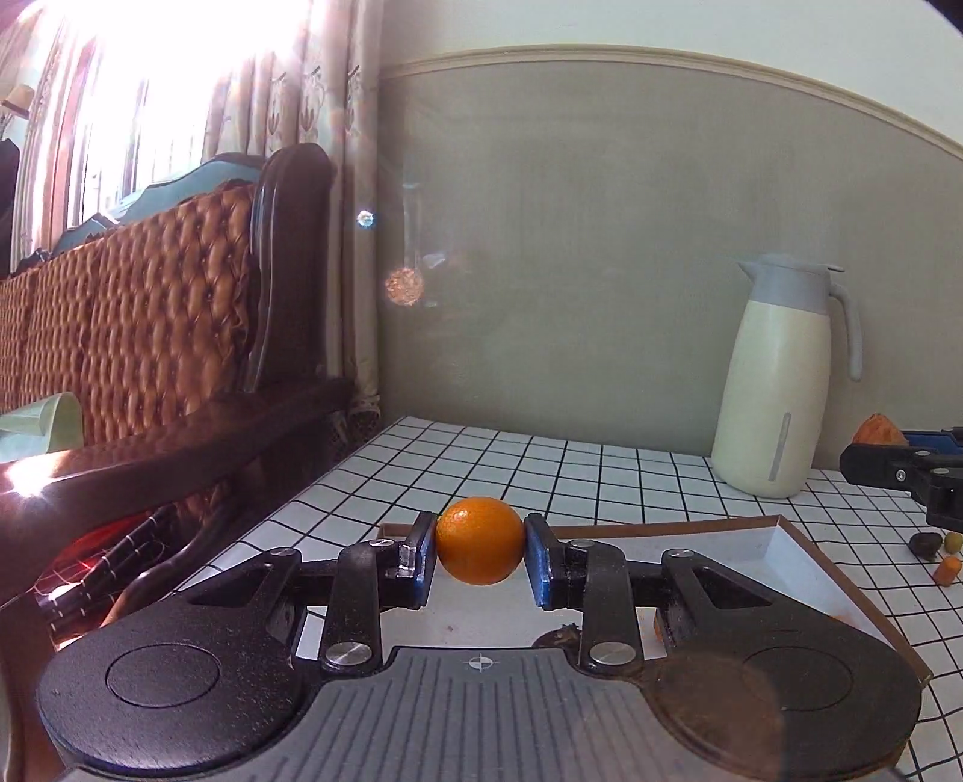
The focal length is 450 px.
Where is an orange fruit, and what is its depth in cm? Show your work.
Position in the image: (479, 536)
Edge pixels: (479, 497), (479, 584)
Size in pixels = 584 − 497 = 87 px
Actual size ≈ 2.8 cm
Distance = focal length × actual size / size in pixels = 450 × 2.8 / 87 = 14.5 cm
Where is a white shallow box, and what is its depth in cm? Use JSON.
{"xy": [767, 550], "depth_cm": 32.6}
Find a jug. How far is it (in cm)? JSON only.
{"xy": [777, 387], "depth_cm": 40.5}
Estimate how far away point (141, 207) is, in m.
0.608
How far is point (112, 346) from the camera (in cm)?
57.1
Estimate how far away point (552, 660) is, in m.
0.060
